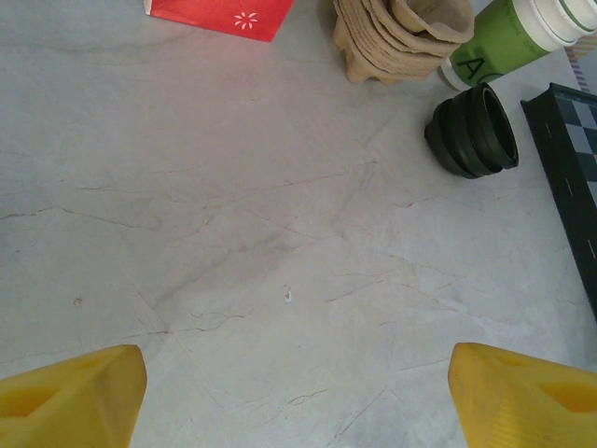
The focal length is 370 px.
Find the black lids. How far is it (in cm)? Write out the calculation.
Pixel: (475, 131)
Endpoints: (453, 98), (486, 174)
Apparent span = √((486 − 453)² + (174 − 98)²) = 83 px
True span ≈ 8.2 cm
Depth = focal length × true span / apparent span = 370 × 8.2 / 83 = 36.6 cm
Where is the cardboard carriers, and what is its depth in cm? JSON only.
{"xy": [392, 38], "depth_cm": 30.1}
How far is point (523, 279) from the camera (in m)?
0.394
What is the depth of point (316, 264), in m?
0.291
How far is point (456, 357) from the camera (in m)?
0.091
